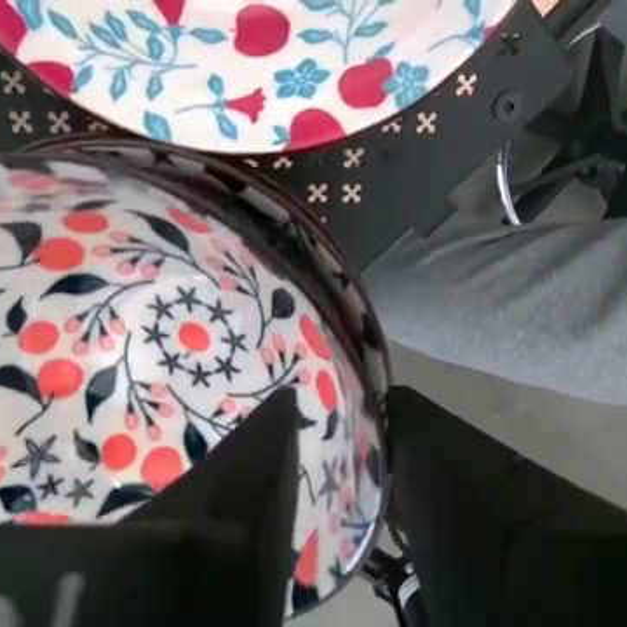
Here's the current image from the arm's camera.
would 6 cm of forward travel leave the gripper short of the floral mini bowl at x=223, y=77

No

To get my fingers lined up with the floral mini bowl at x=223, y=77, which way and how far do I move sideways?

2.6 cm left

